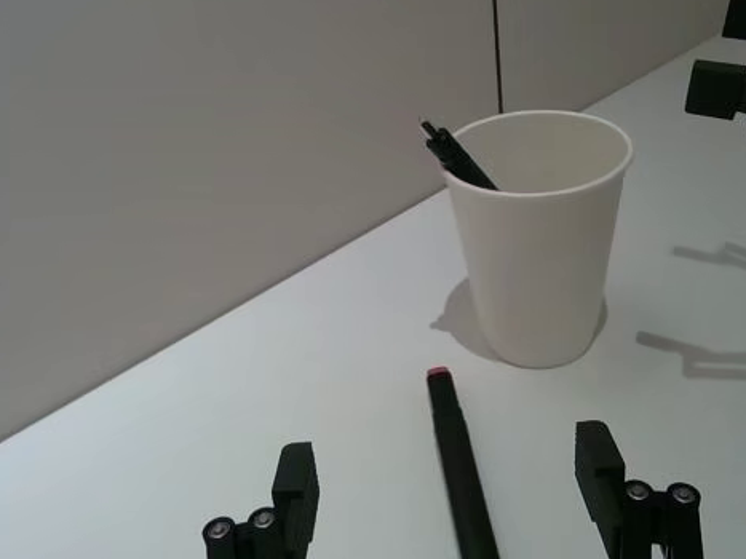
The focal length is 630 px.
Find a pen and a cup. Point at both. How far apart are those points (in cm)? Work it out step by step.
Pen: at (459, 470), depth ~ 26.5 cm
Cup: at (534, 238), depth ~ 26.7 cm
Offset in the image plane ~ 10.3 cm
Depth offset = 26.7 - 26.5 = 0.2 cm
Total distance = sqrt(offset in the image plane**2 + depth offset**2) = sqrt(10.3**2 + 0.2**2) = 10.3 cm
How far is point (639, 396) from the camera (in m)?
0.303
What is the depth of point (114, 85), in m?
0.304
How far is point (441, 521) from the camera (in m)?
0.262
